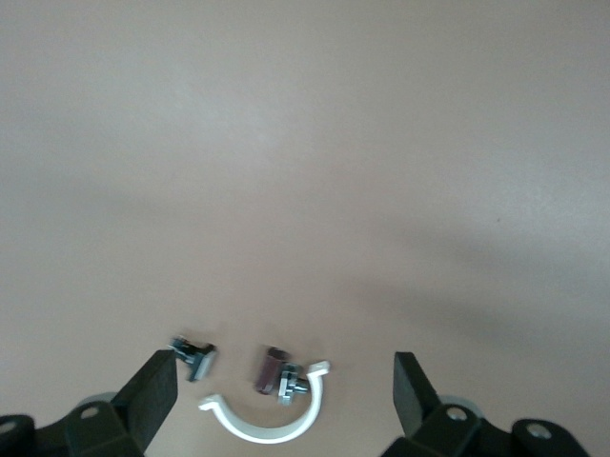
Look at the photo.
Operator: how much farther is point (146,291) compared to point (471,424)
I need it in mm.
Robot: 437 mm
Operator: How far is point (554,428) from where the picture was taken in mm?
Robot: 108 mm
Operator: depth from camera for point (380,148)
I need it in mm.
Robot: 478 mm
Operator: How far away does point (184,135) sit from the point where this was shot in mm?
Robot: 497 mm
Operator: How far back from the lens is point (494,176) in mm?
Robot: 472 mm
